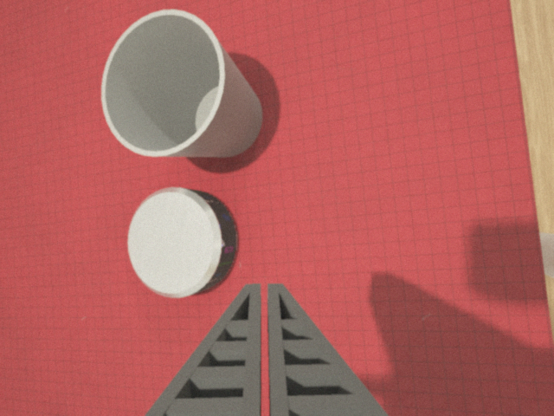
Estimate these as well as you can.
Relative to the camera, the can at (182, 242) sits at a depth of 286 mm.
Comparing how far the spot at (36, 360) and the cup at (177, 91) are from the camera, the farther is the spot at (36, 360).
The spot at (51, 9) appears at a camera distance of 386 mm.
